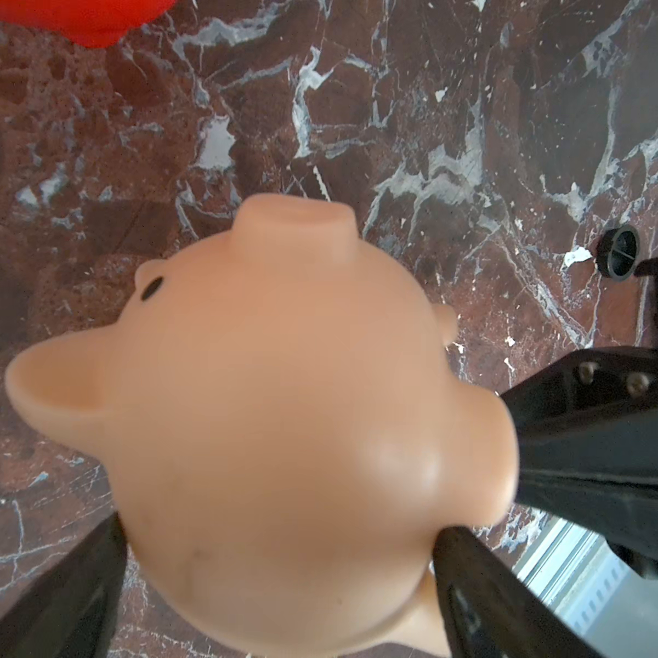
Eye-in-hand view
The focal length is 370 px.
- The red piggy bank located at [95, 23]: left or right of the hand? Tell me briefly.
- Relative to the gripper, the red piggy bank located at [95, 23] is on the left.
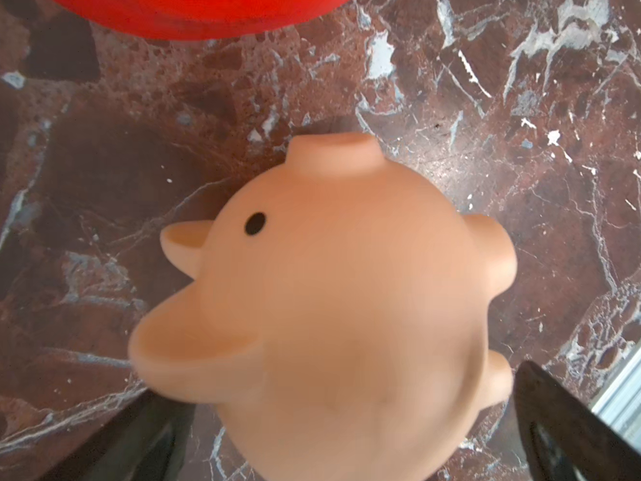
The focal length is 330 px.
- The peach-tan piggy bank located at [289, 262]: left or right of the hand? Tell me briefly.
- Relative to the gripper, the peach-tan piggy bank located at [289, 262] is on the left.
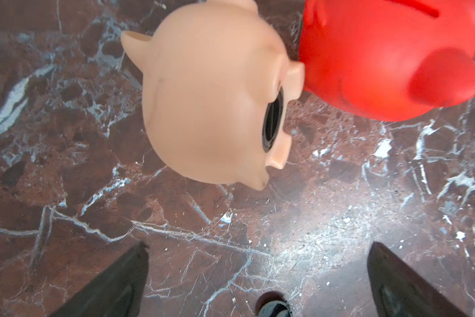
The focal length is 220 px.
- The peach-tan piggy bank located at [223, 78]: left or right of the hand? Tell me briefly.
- Relative to the gripper, the peach-tan piggy bank located at [223, 78] is on the left.
